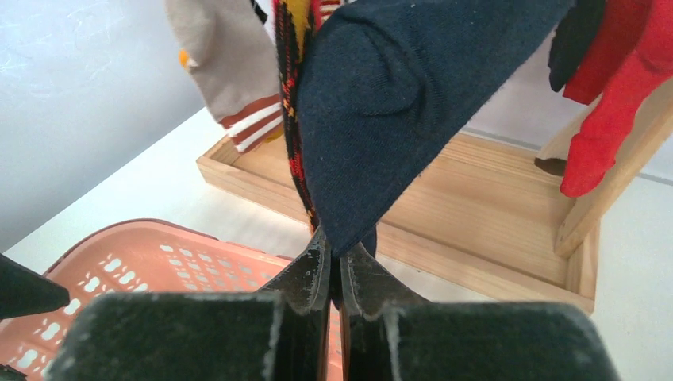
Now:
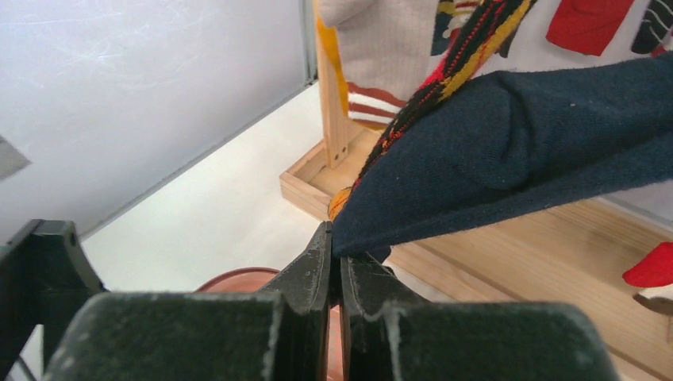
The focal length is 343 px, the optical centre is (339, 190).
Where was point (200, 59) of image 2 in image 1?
[115, 66]
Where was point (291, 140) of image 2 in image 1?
[216, 132]
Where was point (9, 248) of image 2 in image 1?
moved
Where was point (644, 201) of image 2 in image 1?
[541, 138]
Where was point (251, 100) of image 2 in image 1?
[178, 102]
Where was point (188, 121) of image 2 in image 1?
[114, 127]
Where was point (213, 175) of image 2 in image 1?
[141, 172]
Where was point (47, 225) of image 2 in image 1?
moved
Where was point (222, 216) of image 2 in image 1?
[148, 206]
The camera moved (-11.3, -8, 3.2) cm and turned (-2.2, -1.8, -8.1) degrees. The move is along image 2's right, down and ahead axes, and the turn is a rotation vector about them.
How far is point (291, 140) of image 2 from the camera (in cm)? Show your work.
Match in image 1: (216, 132)
Lens distortion: small
Without the rotation = (216, 132) rotated by (2.2, 1.8, 8.1) degrees = (237, 103)
Parallax in x = 237 - 291 = -54 px
Pixels from centre = 237 - 339 = -102 px
Depth = (focal length × move right - pixels from centre × move ahead) / parallax = (343 × (-11.3) - (-102) × 3.2) / (-54) = (-3875.9 - (-326.4)) / (-54) = -3549.5 / (-54) = 65.7 cm
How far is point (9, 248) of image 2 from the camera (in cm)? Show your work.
Match in image 1: it moved, so can't triangulate
Estimated depth ≈ 13.9 cm
